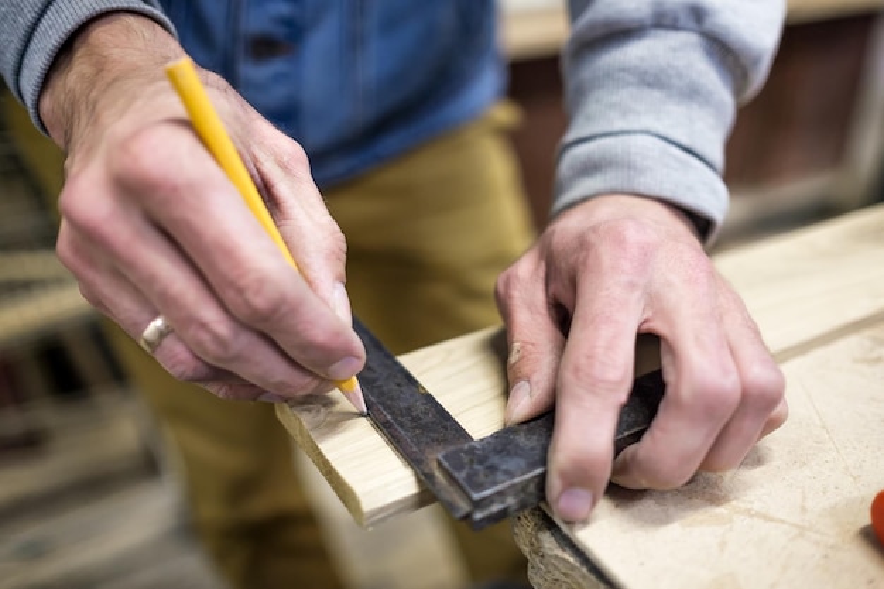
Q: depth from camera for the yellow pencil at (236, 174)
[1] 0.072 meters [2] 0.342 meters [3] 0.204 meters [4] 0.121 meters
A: 2
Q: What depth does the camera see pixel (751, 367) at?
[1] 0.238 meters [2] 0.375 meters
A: 2
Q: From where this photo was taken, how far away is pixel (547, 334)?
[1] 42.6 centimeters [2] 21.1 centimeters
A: 1
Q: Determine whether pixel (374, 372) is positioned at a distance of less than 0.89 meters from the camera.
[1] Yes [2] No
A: 1
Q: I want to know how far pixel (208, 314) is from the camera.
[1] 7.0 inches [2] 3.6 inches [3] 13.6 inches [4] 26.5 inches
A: 3
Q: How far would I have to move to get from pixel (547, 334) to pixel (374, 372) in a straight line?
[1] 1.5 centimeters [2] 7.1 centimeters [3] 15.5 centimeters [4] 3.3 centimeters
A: 2
